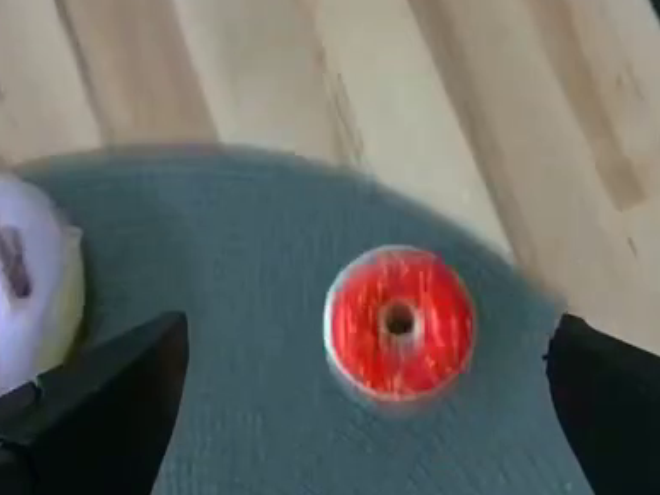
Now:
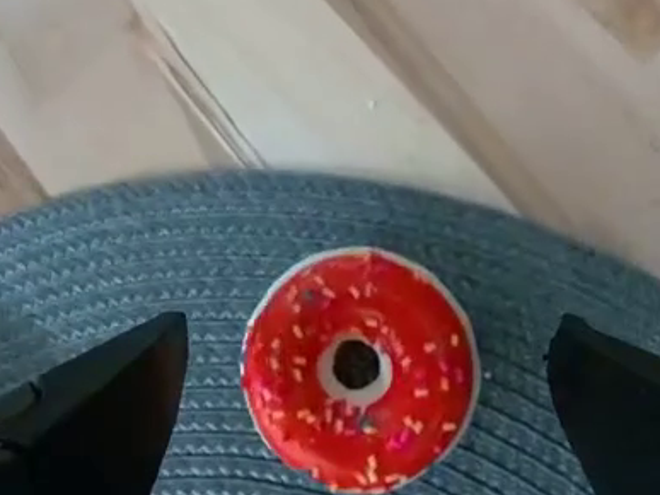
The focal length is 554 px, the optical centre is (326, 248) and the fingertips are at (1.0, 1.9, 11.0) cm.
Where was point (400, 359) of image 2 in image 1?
[430, 323]
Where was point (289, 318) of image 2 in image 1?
[367, 280]
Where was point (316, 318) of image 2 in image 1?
[384, 285]
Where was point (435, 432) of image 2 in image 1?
[441, 368]
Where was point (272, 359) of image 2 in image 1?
[356, 298]
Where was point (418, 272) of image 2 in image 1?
[454, 275]
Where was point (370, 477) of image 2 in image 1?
[395, 384]
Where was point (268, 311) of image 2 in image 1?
[355, 271]
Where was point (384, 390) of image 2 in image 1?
[416, 337]
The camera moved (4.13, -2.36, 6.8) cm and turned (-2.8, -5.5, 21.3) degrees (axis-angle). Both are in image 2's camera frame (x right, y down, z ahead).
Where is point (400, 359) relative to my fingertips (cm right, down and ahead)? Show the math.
Same point in image 1: (430, 323)
Lens distortion: small
With the camera's turn undone = (430, 323) rotated by (2.8, 5.5, -21.3) degrees = (500, 244)
Disparity in y = 244 − 359 = -115 px
Pixels from centre = 244 − 248 = -4 px
Depth = (focal length × move down − pixels from centre × move ahead) / disparity = (554 × (-2.36) − (-4) × 6.8) / (-115) = (-1307.44 − (-27.2)) / (-115) = -1280.24 / (-115) = 11.1 cm
Right of the camera = (x − centre x) × depth / focal length = (400 − 326) × 11.1 / 554 = 1.5 cm
Down from the camera = (y − centre y) × depth / focal length = (359 − 248) × 11.1 / 554 = 2.2 cm
From the fingertips = (right, down, depth) − fingertips = (1.5, 2.2, 11.1) − (1.0, 1.9, 11.0) = (0.5, 0.3, 0.1) cm
Between the fingers? yes
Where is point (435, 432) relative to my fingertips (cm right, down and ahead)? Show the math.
Same point in image 1: (441, 368)
Lens distortion: small
With the camera's turn undone = (441, 368) rotated by (2.8, 5.5, -21.3) degrees = (527, 283)
Disparity in y = 283 − 432 = -149 px
Pixels from centre = 283 − 248 = 35 px
Depth = (focal length × move down − pixels from centre × move ahead) / disparity = (554 × (-2.36) − 35 × 6.8) / (-149) = (-1307.44 − 238) / (-149) = -1545.44 / (-149) = 10.4 cm
Right of the camera = (x − centre x) × depth / focal length = (435 − 326) × 10.4 / 554 = 2.0 cm
Down from the camera = (y − centre y) × depth / focal length = (432 − 248) × 10.4 / 554 = 3.5 cm
From the fingertips = (right, down, depth) − fingertips = (2.0, 3.5, 10.4) − (1.0, 1.9, 11.0) = (1.0, 1.6, -0.6) cm
Between the fingers? maybe
